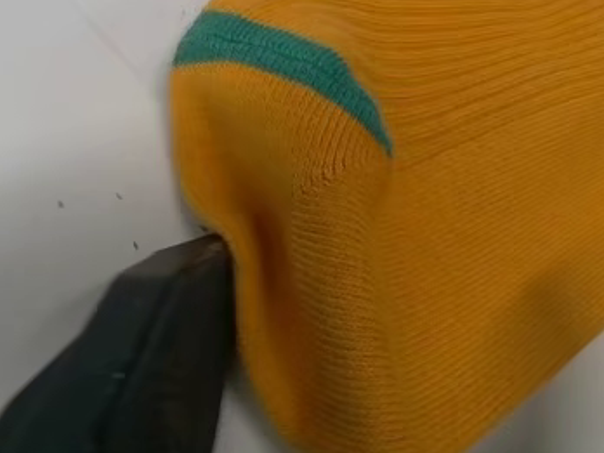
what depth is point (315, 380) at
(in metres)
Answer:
0.091
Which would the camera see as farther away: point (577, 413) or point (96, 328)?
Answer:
point (577, 413)
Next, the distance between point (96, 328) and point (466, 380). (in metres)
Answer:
0.053
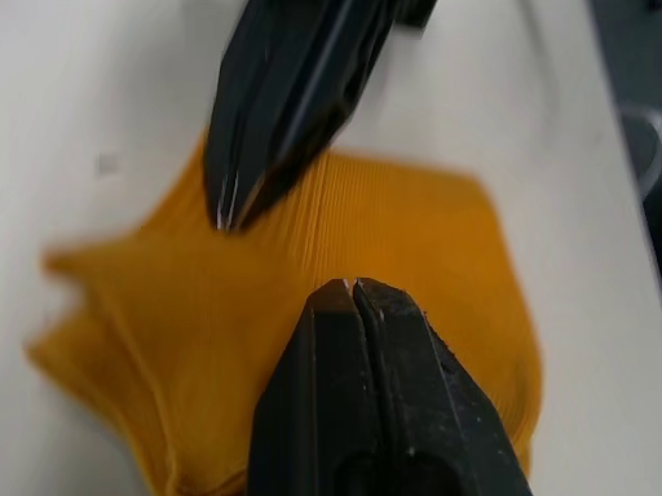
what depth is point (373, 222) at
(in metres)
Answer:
0.132
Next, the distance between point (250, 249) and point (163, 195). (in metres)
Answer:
0.039
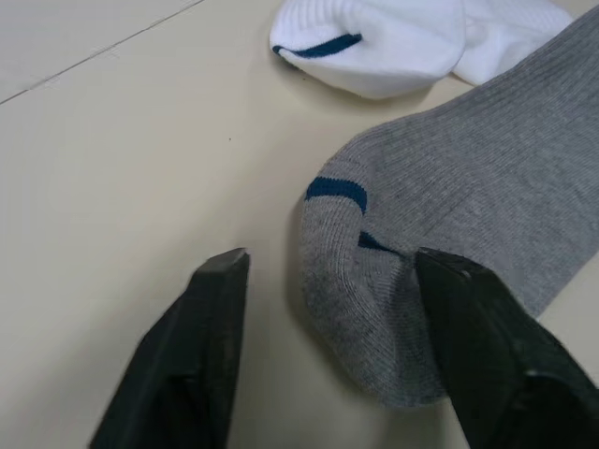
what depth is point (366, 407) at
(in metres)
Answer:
0.088
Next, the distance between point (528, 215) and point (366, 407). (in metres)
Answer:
0.073
